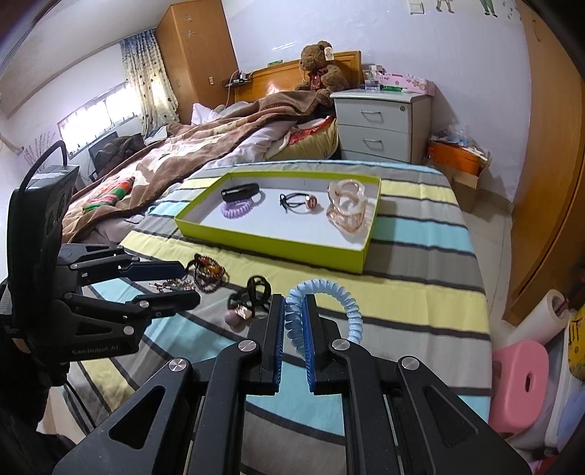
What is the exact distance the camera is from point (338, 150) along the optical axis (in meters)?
1.100

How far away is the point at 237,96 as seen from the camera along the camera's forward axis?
1.931 m

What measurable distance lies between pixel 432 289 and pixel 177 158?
996 millimetres

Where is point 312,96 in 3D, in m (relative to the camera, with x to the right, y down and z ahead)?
(0.117, -0.834, 1.062)

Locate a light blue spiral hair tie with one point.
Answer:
[331, 297]

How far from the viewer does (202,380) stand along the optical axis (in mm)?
61

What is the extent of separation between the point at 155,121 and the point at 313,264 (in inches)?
115.69

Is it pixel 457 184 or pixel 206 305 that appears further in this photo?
pixel 457 184

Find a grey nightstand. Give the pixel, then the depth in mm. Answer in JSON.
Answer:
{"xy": [380, 124], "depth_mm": 841}

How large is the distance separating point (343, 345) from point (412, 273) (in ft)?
0.540

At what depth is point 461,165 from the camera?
2.735ft

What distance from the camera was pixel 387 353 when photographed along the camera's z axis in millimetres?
153

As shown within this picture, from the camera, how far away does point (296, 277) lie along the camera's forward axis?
9.05 inches

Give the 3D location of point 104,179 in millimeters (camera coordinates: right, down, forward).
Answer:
(-1590, -556, 1358)

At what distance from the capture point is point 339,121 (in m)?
0.973

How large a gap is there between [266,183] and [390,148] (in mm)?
784

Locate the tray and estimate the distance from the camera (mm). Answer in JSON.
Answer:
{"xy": [270, 239], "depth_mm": 235}

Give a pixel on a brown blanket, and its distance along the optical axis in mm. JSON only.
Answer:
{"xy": [182, 160], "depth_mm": 799}

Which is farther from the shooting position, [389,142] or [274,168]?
[389,142]

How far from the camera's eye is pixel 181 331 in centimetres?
20.2

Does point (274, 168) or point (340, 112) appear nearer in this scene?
point (274, 168)
